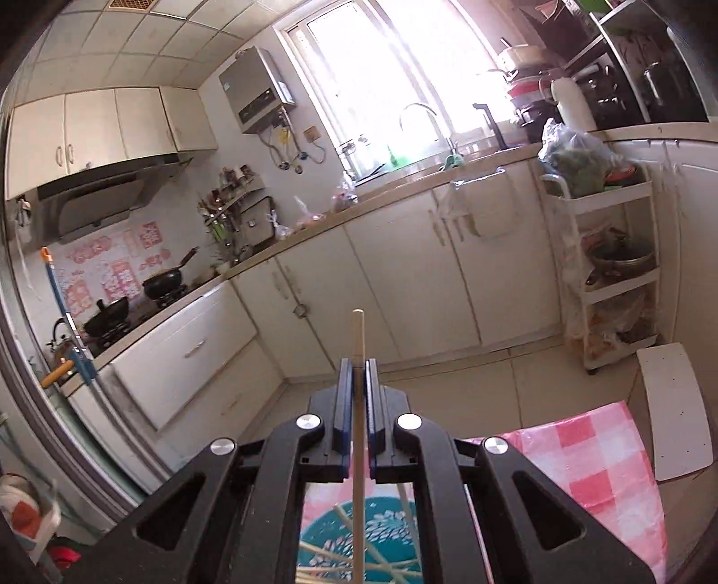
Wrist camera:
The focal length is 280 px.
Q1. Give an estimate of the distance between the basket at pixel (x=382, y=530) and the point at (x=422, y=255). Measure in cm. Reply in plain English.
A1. Roughly 89.2cm in a straight line.

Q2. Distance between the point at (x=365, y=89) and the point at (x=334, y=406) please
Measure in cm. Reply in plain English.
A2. It comes to 171.9cm.

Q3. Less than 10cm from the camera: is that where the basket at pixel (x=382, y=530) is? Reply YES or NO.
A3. NO

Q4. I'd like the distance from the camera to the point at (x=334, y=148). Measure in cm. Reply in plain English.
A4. The camera is 141.0cm from the point at (x=334, y=148).

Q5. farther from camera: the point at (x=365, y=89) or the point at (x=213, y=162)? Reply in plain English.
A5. The point at (x=213, y=162) sits farther back.

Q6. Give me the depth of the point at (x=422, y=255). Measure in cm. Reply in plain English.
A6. Estimated at 99.7cm.

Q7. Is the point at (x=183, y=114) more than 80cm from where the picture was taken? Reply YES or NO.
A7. YES

